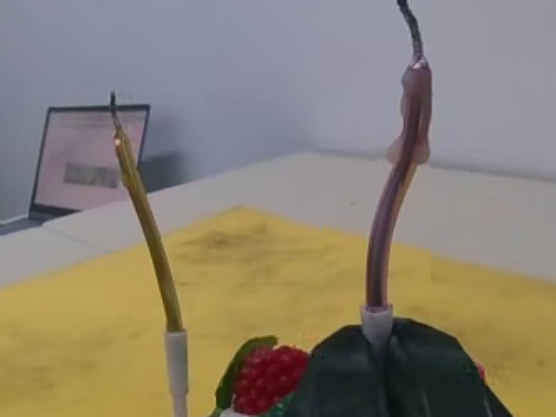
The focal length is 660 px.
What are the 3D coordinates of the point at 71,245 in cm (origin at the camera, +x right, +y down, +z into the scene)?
(-19.1, 3.5, 61.8)

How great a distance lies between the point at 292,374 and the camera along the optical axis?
130 mm

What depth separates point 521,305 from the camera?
35.4 centimetres

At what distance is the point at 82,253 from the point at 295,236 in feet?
0.665

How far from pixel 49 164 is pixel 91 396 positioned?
1.151m

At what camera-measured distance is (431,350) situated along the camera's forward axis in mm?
81

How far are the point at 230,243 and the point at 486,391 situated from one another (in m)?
0.454

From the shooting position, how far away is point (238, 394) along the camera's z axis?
0.132 metres

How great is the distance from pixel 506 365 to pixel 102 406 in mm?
190

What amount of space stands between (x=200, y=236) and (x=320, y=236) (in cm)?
10.3

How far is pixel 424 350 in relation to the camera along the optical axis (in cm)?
8.1

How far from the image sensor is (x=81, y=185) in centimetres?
126.7

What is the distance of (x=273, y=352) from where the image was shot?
0.449ft

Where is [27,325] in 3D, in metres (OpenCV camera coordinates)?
(-0.153, 0.072, 0.404)

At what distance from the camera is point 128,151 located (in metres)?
0.143

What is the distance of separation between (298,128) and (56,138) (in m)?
0.656

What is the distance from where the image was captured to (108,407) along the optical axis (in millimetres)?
299

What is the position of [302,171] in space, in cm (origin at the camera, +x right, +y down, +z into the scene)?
(3.1, -4.3, 80.3)

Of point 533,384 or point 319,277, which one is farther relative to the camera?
point 319,277
